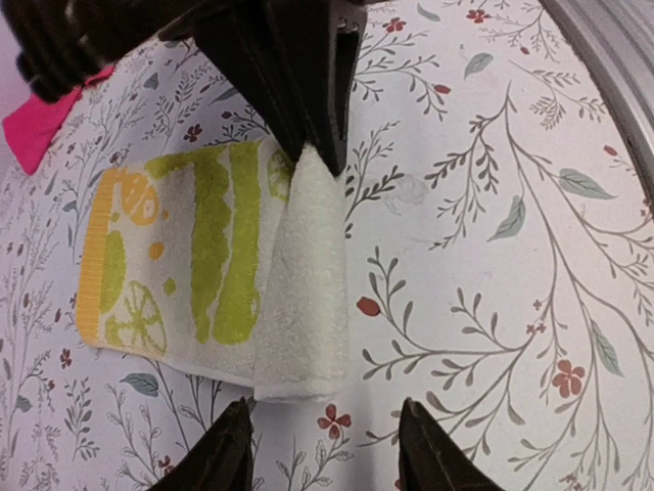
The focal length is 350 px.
How far back from the lens is the spot at column 77, row 318? [mm] Just the number. -> 185
Compute the norm of the vector from the spot at column 240, row 244 to the spot at column 87, row 372. [mm] Just the number. -> 154
Of the spot at column 87, row 372 and the spot at column 290, row 479, which has the smaller depth? -> spot at column 290, row 479
Is the spot at column 204, row 463 at a shallower depth than the spot at column 100, row 263? Reply YES or NO. -> YES
